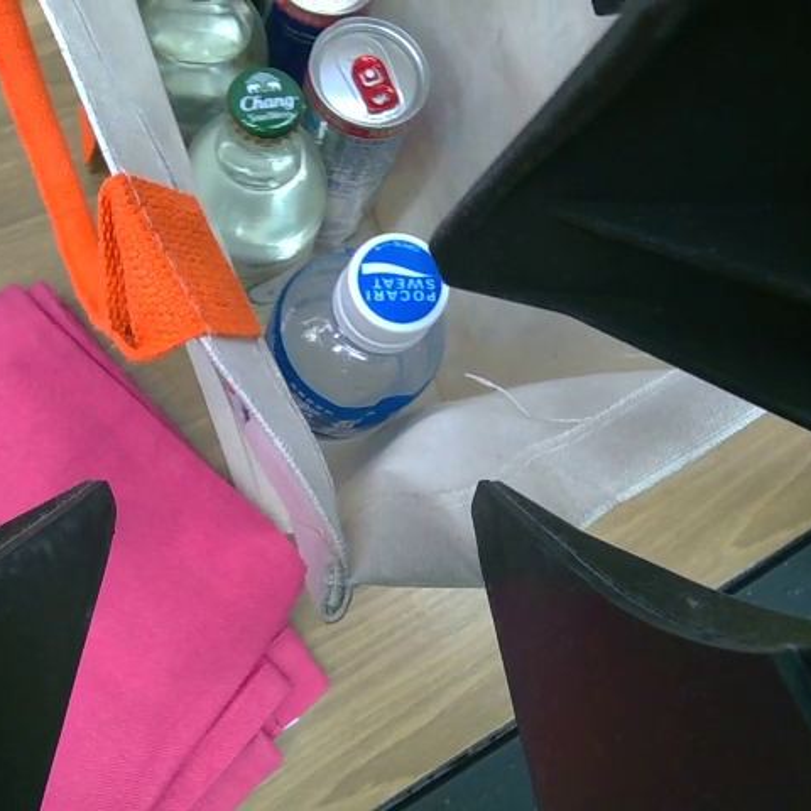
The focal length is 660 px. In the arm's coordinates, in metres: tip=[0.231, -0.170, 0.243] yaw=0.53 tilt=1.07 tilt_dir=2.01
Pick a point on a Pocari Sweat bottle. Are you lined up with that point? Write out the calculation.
Pocari Sweat bottle: at (353, 333)
Spot straight below the gripper: (246, 522)
Error right in the image ≈ 0.022 m
Error up in the image ≈ 0.050 m
Image right, in the arm's axes = (cos(yaw), sin(yaw)) = (cos(0.53), sin(0.53)) = (0.863, 0.506)
Image up, in the arm's axes = (-sin(yaw), cos(yaw)) = (-0.506, 0.863)
Move = error right · image right + error up · image up = 0.022 · (0.863, 0.506) + 0.050 · (-0.506, 0.863) = (-0.006, 0.054) m
Target = tip + move = (0.231, -0.170) + (-0.006, 0.054) = (0.225, -0.116) m
Length of the move = √((-0.006)² + 0.054²) = 0.054 m
Lined up (within 0.02 m)? 0.054 ≥ 0.02, so no
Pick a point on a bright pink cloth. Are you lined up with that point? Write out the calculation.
Bright pink cloth: at (12, 413)
Spot straight below the gripper: (246, 522)
Error right in the image ≈ -0.118 m
Error up in the image ≈ 0.053 m
Image right, in the arm's axes = (cos(yaw), sin(yaw)) = (cos(0.53), sin(0.53)) = (0.863, 0.506)
Image up, in the arm's axes = (-sin(yaw), cos(yaw)) = (-0.506, 0.863)
Move = error right · image right + error up · image up = -0.118 · (0.863, 0.506) + 0.053 · (-0.506, 0.863) = (-0.129, -0.014) m
Target = tip + move = (0.231, -0.170) + (-0.129, -0.014) = (0.102, -0.184) m
Length of the move = √((-0.129)² + (-0.014)²) = 0.130 m
Lined up (within 0.02 m)? 0.130 ≥ 0.02, so no
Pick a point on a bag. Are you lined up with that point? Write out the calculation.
Bag: at (590, 421)
Spot straight below the gripper: (246, 522)
Error right in the image ≈ 0.077 m
Error up in the image ≈ 0.020 m
Image right, in the arm's axes = (cos(yaw), sin(yaw)) = (cos(0.53), sin(0.53)) = (0.863, 0.506)
Image up, in the arm's axes = (-sin(yaw), cos(yaw)) = (-0.506, 0.863)
Move = error right · image right + error up · image up = 0.077 · (0.863, 0.506) + 0.020 · (-0.506, 0.863) = (0.056, 0.056) m
Target = tip + move = (0.231, -0.170) + (0.056, 0.056) = (0.287, -0.114) m
Length of the move = √(0.056² + 0.056²) = 0.079 m
Lined up (within 0.02 m)? 0.079 ≥ 0.02, so no
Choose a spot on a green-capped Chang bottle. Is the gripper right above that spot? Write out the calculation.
Green-capped Chang bottle: at (259, 176)
Spot straight below the gripper: (246, 522)
Error right in the image ≈ -0.003 m
Error up in the image ≈ 0.126 m
Image right, in the arm's axes = (cos(yaw), sin(yaw)) = (cos(0.53), sin(0.53)) = (0.863, 0.506)
Image up, in the arm's axes = (-sin(yaw), cos(yaw)) = (-0.506, 0.863)
Move = error right · image right + error up · image up = -0.003 · (0.863, 0.506) + 0.126 · (-0.506, 0.863) = (-0.066, 0.107) m
Target = tip + move = (0.231, -0.170) + (-0.066, 0.107) = (0.165, -0.063) m
Length of the move = √((-0.066)² + 0.107²) = 0.126 m
Lined up (within 0.02 m)? 0.126 ≥ 0.02, so no
